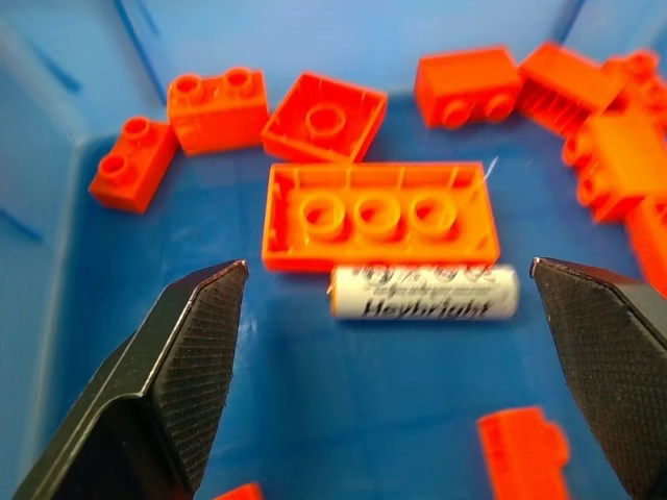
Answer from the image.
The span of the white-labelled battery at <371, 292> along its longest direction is 5.2cm.
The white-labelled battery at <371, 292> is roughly 1.5cm across.
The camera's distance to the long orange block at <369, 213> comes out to 12.5cm.
